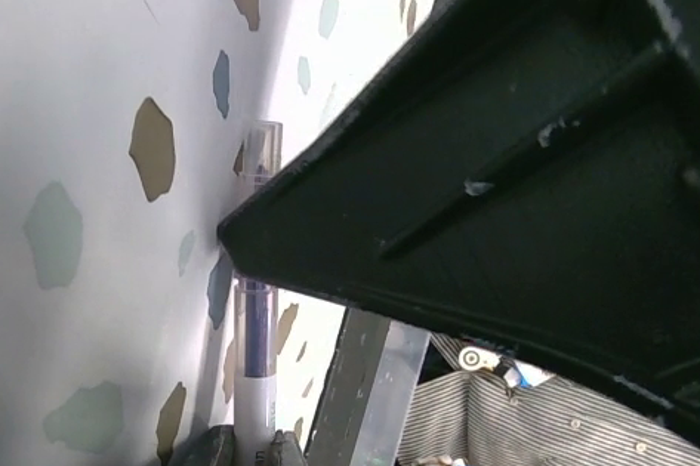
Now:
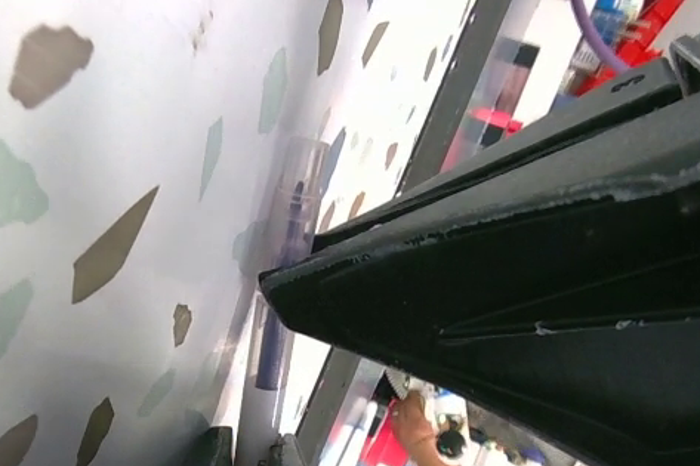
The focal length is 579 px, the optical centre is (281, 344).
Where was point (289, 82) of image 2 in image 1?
[87, 217]
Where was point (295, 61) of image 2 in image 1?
[89, 192]
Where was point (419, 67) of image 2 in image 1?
hidden
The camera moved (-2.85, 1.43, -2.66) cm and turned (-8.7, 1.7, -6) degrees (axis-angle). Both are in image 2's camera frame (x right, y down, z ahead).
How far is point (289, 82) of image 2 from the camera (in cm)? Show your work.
Same point in image 1: (87, 217)
Lens distortion: small
Without the rotation = (87, 217) rotated by (8.7, -1.7, 6) degrees = (78, 97)
Disparity in x = 78 - 289 = -211 px
Pixels from centre = 78 - 281 = -203 px
Depth = (focal length · move right - pixels from centre · move ahead) / disparity = (579 · (-2.85) - (-203) · (-2.66)) / (-211) = (-1650.15 - 539.98) / (-211) = -2190.13 / (-211) = 10.4 cm
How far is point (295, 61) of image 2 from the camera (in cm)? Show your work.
Same point in image 1: (89, 192)
Lens distortion: small
Without the rotation = (89, 192) rotated by (8.7, -1.7, 6) degrees = (81, 69)
Disparity in x = 81 - 295 = -214 px
Pixels from centre = 81 - 281 = -200 px
Depth = (focal length · move right - pixels from centre · move ahead) / disparity = (579 · (-2.85) - (-200) · (-2.66)) / (-214) = (-1650.15 - 532) / (-214) = -2182.15 / (-214) = 10.2 cm
